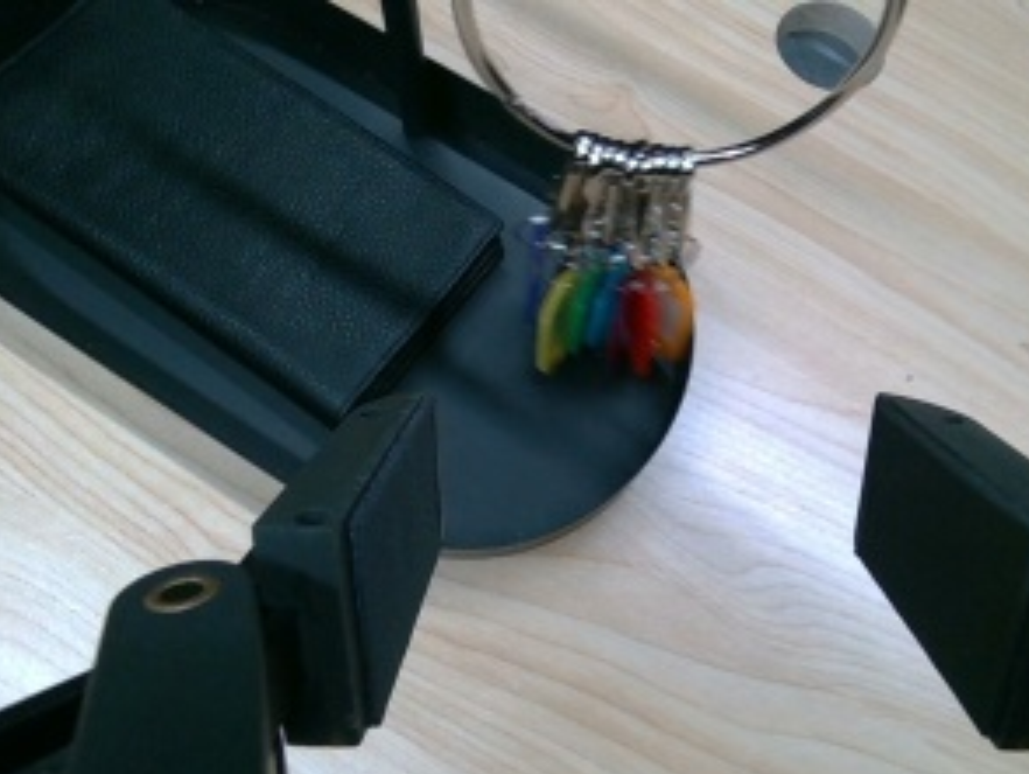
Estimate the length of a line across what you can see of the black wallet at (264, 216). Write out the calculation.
True size: about 18.9 cm
Edge pixels: (25, 50), (433, 334)
Apparent size = sqrt((433 - 25)^2 + (334 - 50)^2) = 497 px
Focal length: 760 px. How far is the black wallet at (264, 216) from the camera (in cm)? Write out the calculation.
Distance from the camera = focal length * true size / apparent size = 760 * 18.9 / 497 = 28.9 cm
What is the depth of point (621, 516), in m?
0.269
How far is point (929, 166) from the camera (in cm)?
32.6
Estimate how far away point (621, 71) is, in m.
0.326
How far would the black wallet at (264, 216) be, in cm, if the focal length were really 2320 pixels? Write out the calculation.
Distance from the camera = focal length * true size / apparent size = 2320 * 18.9 / 497 = 88.2 cm
